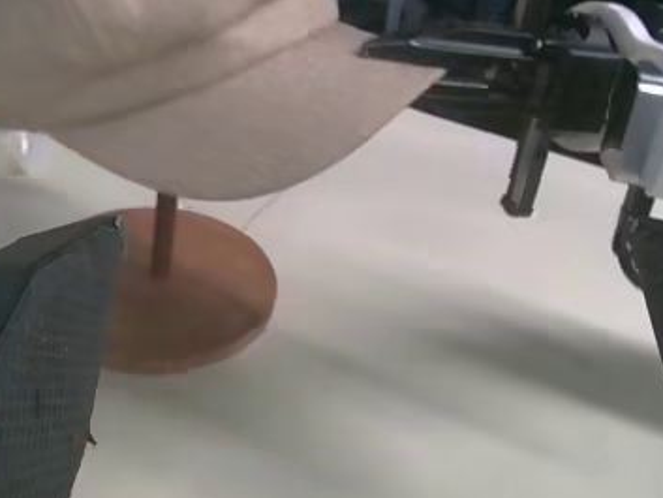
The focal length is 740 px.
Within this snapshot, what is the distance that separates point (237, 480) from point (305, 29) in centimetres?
21.0

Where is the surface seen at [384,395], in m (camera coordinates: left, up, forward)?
(-0.029, -0.080, 0.419)

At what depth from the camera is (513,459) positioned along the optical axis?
0.395 metres

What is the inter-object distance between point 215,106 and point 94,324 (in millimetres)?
200

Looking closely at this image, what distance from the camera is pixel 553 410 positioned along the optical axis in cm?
42.7

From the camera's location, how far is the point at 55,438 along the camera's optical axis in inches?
3.08

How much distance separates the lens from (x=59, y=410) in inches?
3.12

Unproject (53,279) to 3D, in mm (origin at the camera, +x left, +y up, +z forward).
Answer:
(29, -3, 78)

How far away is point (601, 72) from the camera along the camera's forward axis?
0.939 ft

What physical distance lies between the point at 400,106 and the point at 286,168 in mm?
50

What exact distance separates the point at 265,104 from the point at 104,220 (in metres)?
0.190

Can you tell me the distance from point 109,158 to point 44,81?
0.126 ft

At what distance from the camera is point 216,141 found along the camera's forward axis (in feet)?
0.916

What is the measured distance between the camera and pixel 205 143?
280 mm

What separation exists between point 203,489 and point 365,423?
0.093 m

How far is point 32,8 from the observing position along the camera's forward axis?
25.2cm

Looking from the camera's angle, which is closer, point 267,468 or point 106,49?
point 106,49

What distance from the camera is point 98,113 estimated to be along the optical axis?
11.02 inches

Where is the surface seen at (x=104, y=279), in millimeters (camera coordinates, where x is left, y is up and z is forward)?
(29, -4, 95)
